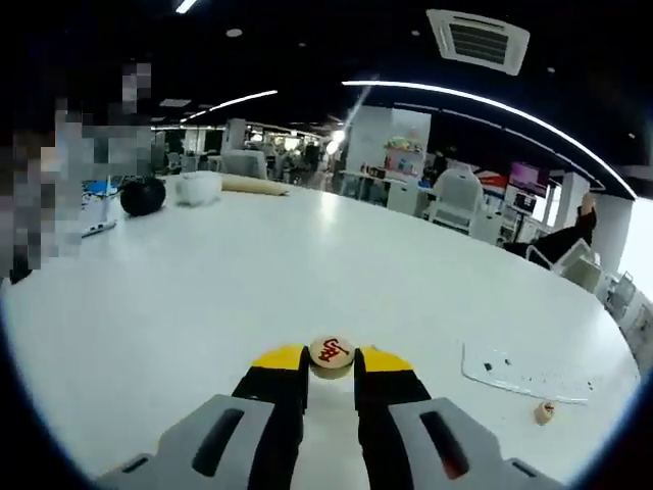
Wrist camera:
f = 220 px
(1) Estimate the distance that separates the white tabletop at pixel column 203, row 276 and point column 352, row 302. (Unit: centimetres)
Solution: 18.4 centimetres.
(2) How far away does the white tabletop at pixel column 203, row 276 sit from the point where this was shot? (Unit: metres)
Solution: 0.234 metres.
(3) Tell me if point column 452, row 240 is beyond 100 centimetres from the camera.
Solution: No.
